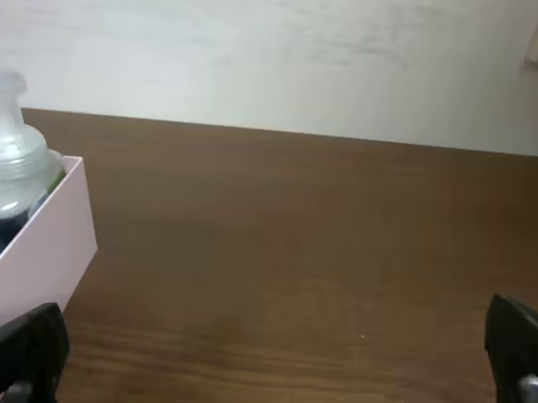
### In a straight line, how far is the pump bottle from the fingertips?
22.3 centimeters.

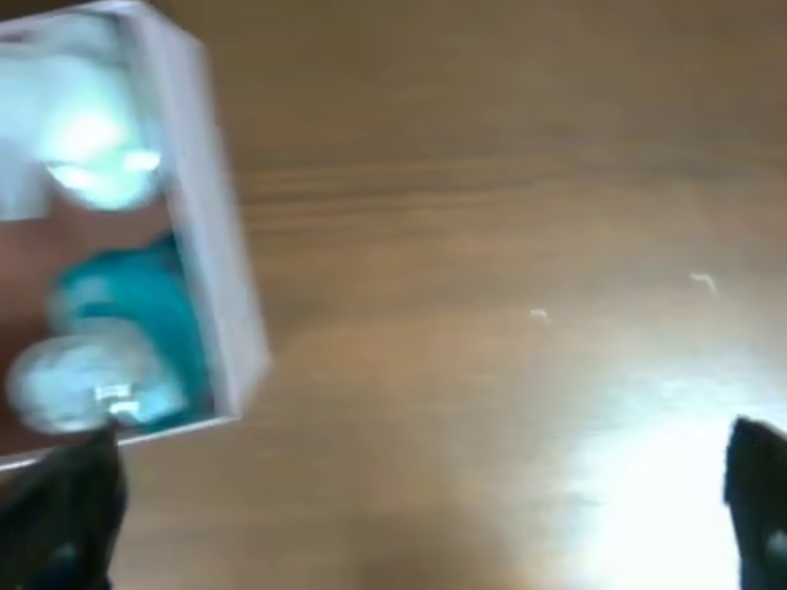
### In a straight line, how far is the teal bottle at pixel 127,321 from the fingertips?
19.3 centimeters.

